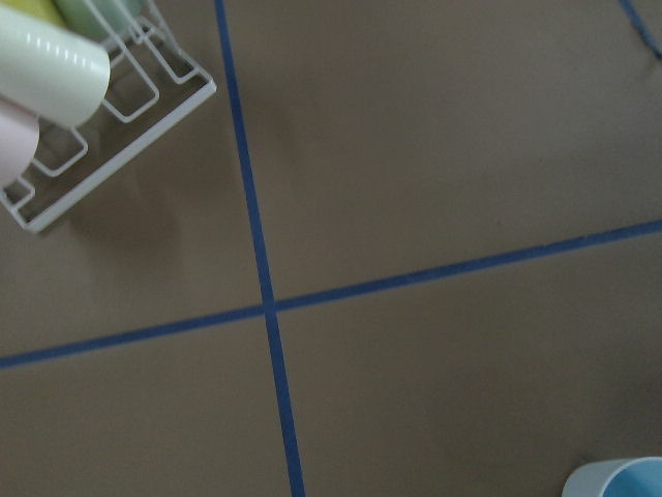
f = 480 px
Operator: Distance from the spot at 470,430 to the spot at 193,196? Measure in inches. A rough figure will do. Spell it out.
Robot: twelve inches
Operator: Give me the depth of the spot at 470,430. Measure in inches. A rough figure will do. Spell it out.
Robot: fourteen inches
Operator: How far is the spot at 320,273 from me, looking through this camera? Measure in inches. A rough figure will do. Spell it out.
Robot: sixteen inches
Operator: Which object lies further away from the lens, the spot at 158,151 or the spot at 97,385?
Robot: the spot at 158,151
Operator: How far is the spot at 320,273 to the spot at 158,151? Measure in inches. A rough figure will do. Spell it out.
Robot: eight inches
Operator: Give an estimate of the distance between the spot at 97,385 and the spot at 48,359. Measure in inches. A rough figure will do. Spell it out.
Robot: two inches
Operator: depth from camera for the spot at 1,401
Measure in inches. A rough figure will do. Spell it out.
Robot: sixteen inches
